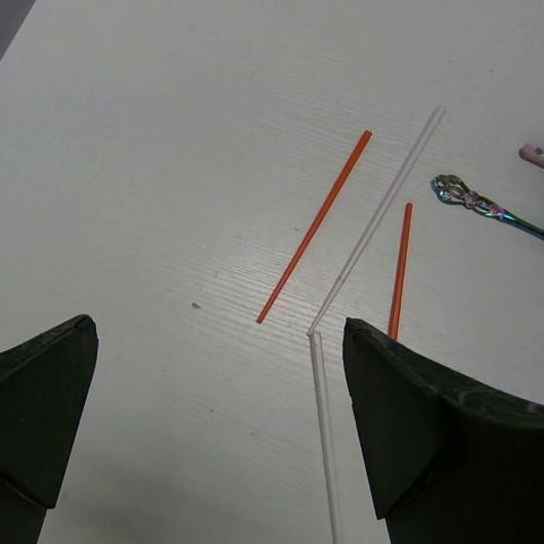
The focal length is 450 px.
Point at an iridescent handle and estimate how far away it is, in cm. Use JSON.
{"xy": [452, 192], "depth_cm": 36.7}
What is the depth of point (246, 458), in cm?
32.0
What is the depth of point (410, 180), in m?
0.371
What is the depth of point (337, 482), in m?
0.316
